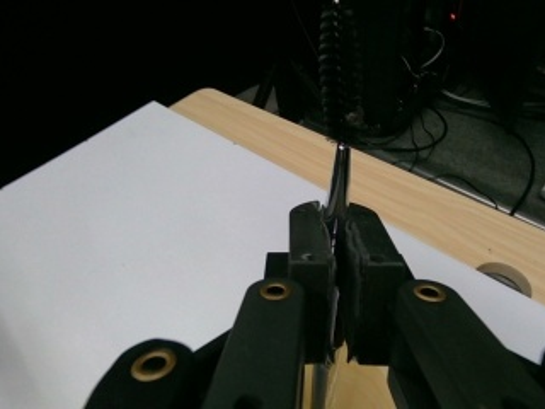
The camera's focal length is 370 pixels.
1. How far do you reckon the round tape roll located at x=504, y=278 is from the spot at pixel x=53, y=236? Answer in a sentence.
A straight line from the round tape roll located at x=504, y=278 to the spot at pixel x=53, y=236 would be 48 cm long.
2. Which is farther out, the spot at pixel x=544, y=65 or the round tape roll located at x=504, y=278? Answer in a sentence.
Measured from the camera, the farther of the spot at pixel x=544, y=65 and the round tape roll located at x=504, y=278 is the spot at pixel x=544, y=65.
3. Depth estimate for the spot at pixel x=421, y=65, please. Answer in a sentence.
The z-distance from the camera to the spot at pixel x=421, y=65 is 143 cm.
4. If I'm looking through this camera, how far away is the spot at pixel x=464, y=273? Answer in a sentence.
The distance between the lens and the spot at pixel x=464, y=273 is 31 cm.
5. What's the distance between the spot at pixel x=177, y=111 and the spot at pixel x=310, y=50? Answer in a sentence.
A straight line from the spot at pixel x=177, y=111 to the spot at pixel x=310, y=50 would be 91 cm long.
6. farther from camera: the spot at pixel x=310, y=50 or the spot at pixel x=67, y=155? Answer in a sentence.
Comparing the spot at pixel x=67, y=155 and the spot at pixel x=310, y=50, the more distant object is the spot at pixel x=310, y=50.
7. Find the distance between the spot at pixel x=53, y=236 and the camera. Answer in a sentence.
From where the picture was taken, the spot at pixel x=53, y=236 is about 44 cm away.
